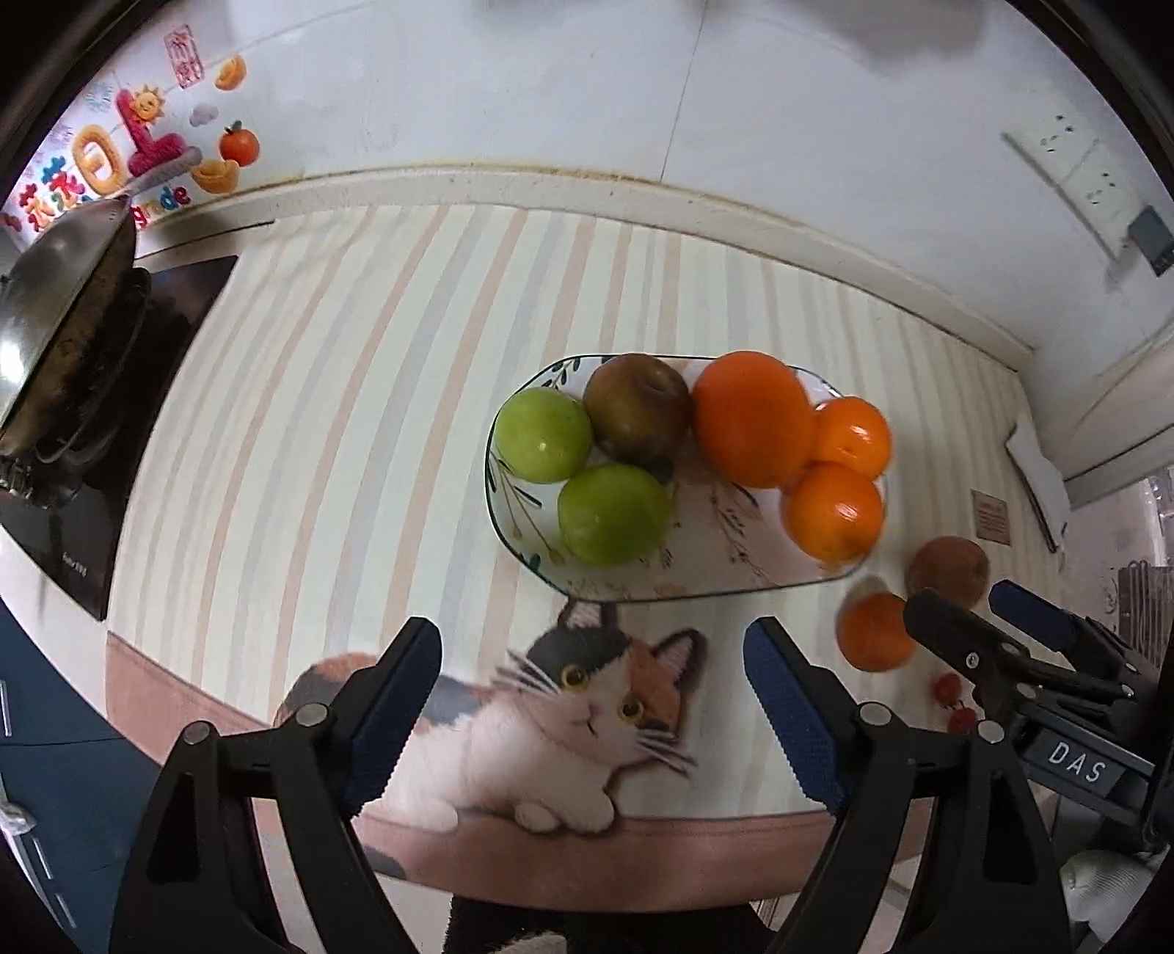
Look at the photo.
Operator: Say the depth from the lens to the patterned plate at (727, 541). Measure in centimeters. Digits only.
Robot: 27.8
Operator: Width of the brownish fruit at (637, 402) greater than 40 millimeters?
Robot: Yes.
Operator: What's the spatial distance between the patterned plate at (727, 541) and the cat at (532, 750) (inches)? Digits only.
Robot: 7.0
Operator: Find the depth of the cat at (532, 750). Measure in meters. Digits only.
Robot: 0.237
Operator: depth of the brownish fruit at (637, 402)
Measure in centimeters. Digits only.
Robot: 23.7
